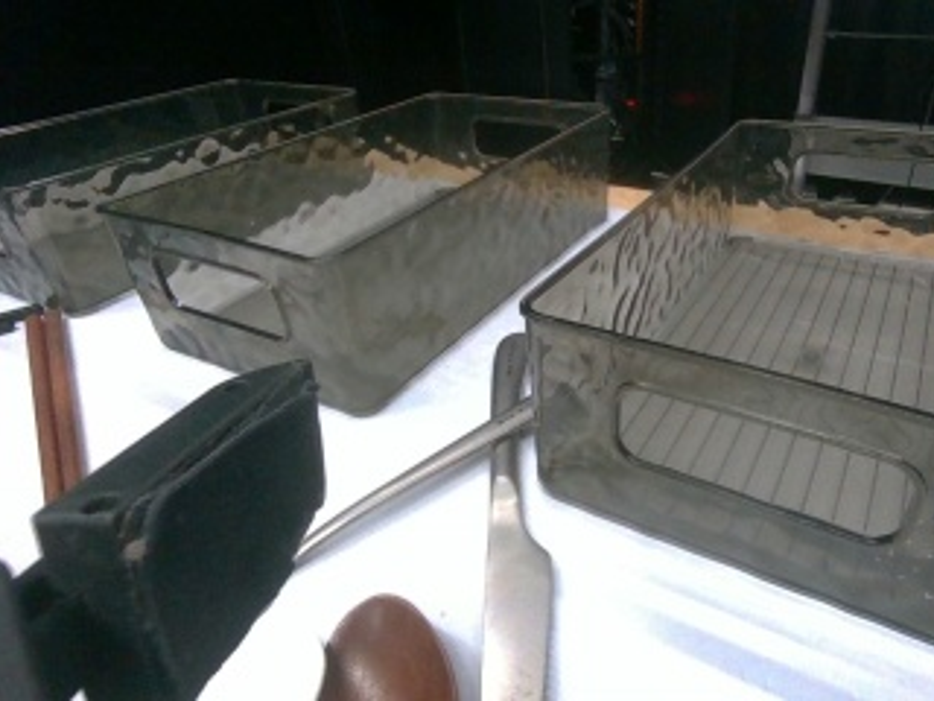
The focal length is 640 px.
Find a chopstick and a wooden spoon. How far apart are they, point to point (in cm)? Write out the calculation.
Chopstick: pixel (53, 375), depth ≈ 30.6 cm
Wooden spoon: pixel (386, 664), depth ≈ 16.4 cm
Difference across the image ≈ 21.4 cm
Depth difference = 30.6 - 16.4 = 14.2 cm
Distance = √(difference across the image² + depth difference²) = √(21.4² + 14.2²) = 25.7 cm
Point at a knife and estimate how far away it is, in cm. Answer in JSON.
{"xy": [518, 565], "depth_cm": 20.3}
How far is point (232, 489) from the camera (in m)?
0.07
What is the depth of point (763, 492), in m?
0.23
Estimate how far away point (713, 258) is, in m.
0.39
